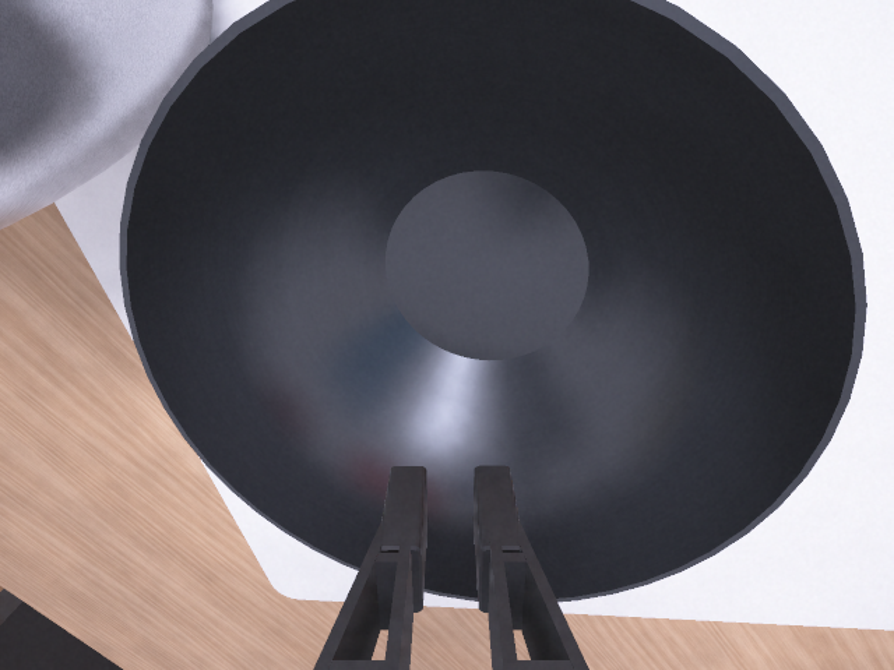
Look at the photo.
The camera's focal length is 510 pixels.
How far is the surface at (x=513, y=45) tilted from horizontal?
57°

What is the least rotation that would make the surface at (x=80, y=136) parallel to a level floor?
83°

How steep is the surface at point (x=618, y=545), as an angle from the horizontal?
77°

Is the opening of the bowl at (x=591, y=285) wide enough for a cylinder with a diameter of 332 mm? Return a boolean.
false

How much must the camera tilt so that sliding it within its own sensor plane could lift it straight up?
58°

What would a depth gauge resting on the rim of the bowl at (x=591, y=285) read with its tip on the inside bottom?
75 mm

